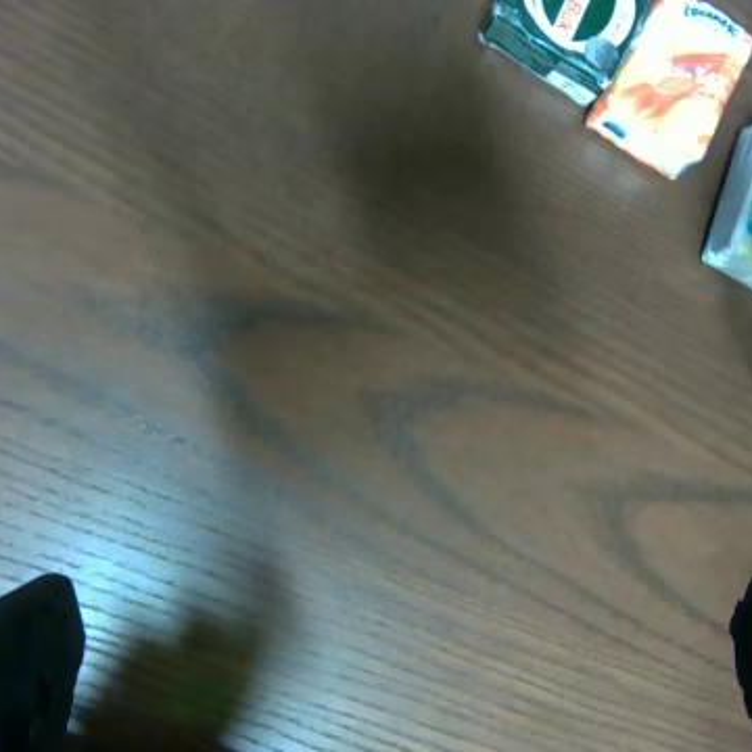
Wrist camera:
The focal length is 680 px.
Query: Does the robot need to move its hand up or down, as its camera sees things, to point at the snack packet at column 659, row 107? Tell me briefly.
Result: In the picture, up.
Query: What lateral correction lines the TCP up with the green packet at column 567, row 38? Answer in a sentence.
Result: It's 7.2 cm to the right.
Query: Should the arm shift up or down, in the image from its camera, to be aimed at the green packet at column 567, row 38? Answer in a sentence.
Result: I'd say up.
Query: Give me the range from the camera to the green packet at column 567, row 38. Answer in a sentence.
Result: That's 29.0 cm.
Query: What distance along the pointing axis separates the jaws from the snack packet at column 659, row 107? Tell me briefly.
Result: 25.3 cm ahead.
